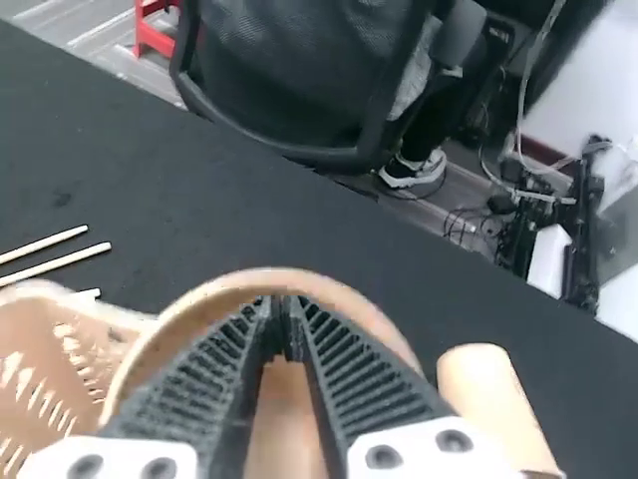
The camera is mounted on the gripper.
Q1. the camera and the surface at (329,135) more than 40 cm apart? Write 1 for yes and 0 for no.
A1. 1

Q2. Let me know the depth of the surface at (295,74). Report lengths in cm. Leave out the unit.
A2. 79.7

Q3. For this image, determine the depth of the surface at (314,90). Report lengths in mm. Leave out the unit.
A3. 811

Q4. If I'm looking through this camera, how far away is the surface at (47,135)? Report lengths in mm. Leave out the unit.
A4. 431

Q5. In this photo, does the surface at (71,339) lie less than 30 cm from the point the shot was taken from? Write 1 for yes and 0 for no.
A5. 1

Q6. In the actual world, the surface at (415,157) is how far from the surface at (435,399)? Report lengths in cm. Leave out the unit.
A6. 132.9

